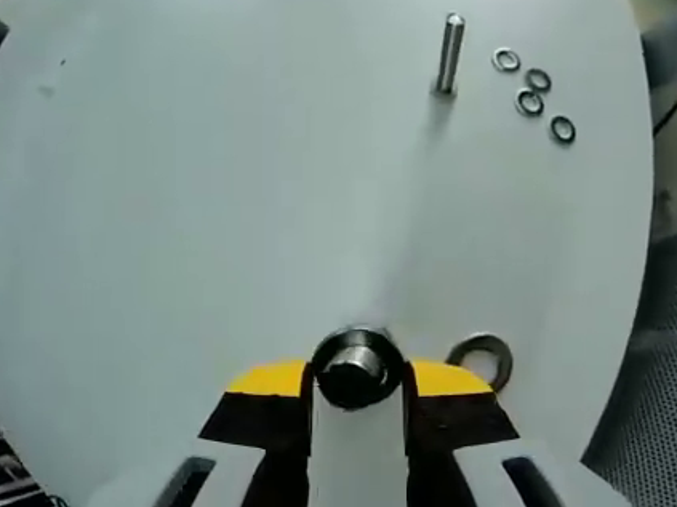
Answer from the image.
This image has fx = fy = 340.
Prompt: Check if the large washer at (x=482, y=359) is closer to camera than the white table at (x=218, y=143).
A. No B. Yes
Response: B. Yes

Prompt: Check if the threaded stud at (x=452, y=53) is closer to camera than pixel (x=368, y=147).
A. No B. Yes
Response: B. Yes

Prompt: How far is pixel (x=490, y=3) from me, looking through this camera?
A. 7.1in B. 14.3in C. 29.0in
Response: A. 7.1in

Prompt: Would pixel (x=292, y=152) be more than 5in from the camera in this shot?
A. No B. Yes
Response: B. Yes

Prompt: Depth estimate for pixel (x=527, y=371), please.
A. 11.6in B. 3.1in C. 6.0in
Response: C. 6.0in

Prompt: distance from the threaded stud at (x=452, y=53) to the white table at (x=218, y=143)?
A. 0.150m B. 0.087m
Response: A. 0.150m

